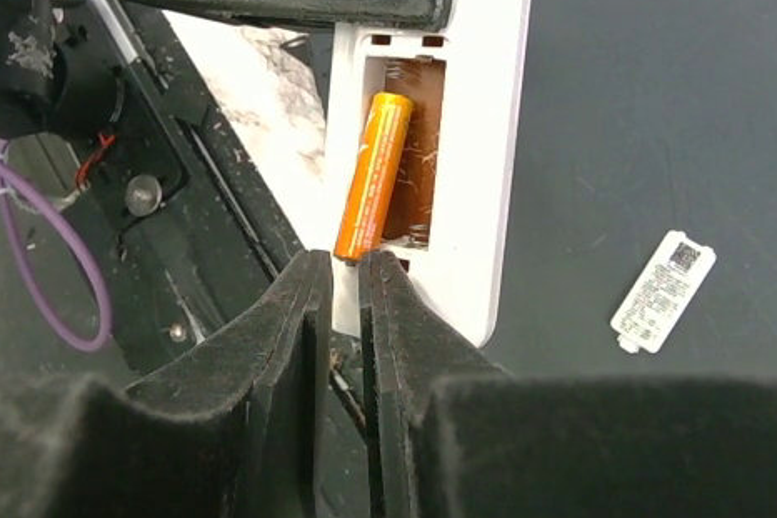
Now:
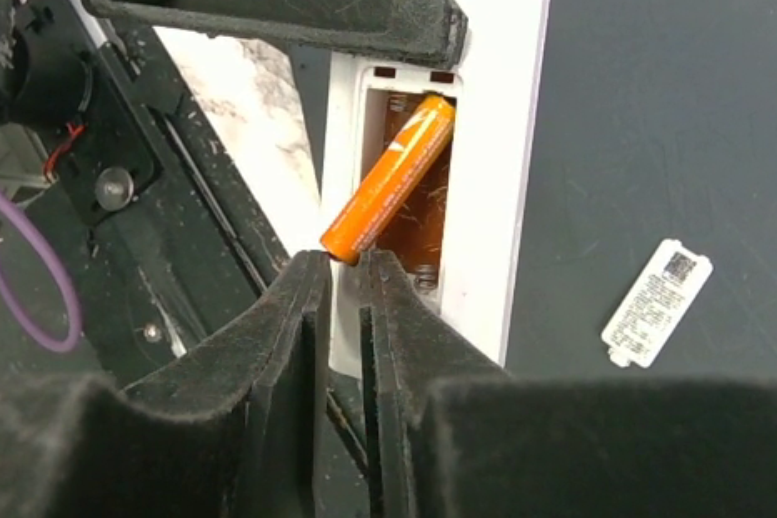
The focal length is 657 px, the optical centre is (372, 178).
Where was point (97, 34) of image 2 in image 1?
[128, 49]
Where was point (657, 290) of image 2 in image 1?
[663, 279]
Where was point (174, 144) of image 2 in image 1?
[200, 153]
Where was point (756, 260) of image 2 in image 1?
[757, 250]
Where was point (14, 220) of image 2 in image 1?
[53, 223]
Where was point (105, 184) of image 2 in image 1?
[135, 190]
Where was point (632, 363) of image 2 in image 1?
[641, 349]
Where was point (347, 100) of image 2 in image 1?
moved
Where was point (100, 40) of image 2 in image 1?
[131, 56]
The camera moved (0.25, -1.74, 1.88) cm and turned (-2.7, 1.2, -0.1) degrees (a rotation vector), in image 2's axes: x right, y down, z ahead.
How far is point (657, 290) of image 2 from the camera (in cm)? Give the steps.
In image 1: (663, 279)
Lens distortion: small
Without the rotation = (663, 279) rotated by (2.7, -1.2, 0.1) degrees = (645, 247)
Shift in y = 247 - 290 = -43 px
Pixels from centre = 247 - 178 = 69 px
Depth = (focal length * move down - pixels from centre * move ahead) / shift = (657 * (-1.74) - 69 * 1.88) / (-43) = (-1143.18 - 129.72) / (-43) = -1272.9 / (-43) = 29.6 cm
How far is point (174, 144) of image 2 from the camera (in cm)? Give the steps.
In image 1: (200, 153)
Lens distortion: small
Without the rotation = (200, 153) rotated by (2.7, -1.2, 0.1) degrees = (185, 121)
Shift in y = 121 - 144 = -23 px
Pixels from centre = 121 - 178 = -57 px
Depth = (focal length * move down - pixels from centre * move ahead) / shift = (657 * (-1.74) - (-57) * 1.88) / (-23) = (-1143.18 - (-107.16)) / (-23) = -1036.02 / (-23) = 45.0 cm
